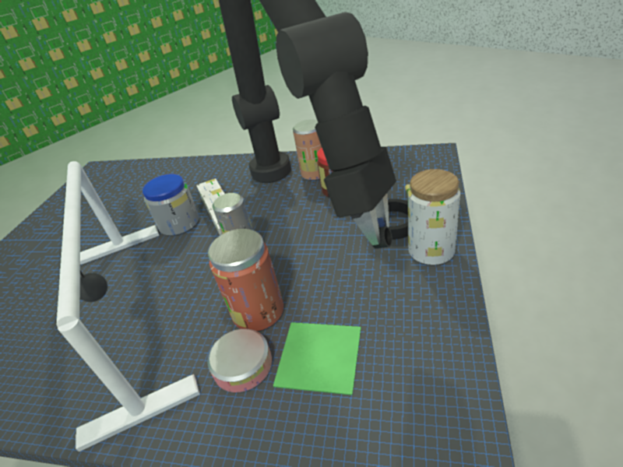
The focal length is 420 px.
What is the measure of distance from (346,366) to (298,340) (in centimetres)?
8.5

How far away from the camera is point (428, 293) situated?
2.123 ft

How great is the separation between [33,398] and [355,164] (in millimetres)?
571

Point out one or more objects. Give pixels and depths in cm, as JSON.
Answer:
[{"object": "tile", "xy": [319, 358], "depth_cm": 58.4}, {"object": "jar", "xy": [246, 279], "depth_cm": 56.7}]

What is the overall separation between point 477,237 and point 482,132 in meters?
0.891

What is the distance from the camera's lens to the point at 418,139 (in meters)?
2.322

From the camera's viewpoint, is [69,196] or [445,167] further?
[445,167]

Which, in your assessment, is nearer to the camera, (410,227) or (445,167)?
(410,227)

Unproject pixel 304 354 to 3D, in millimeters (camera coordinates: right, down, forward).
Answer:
(-9, 172, 592)

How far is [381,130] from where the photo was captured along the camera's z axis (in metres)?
2.478

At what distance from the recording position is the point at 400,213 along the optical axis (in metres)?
0.812

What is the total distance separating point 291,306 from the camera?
67.0 centimetres

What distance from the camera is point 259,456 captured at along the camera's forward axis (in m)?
0.494

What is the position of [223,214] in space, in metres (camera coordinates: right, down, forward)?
(-0.143, -0.031, 0.678)

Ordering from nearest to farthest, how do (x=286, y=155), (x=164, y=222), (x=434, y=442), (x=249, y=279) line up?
(x=434, y=442) < (x=249, y=279) < (x=164, y=222) < (x=286, y=155)

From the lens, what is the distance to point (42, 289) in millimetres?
799

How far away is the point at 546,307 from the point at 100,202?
4.329 ft

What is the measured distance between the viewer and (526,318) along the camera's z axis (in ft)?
4.339
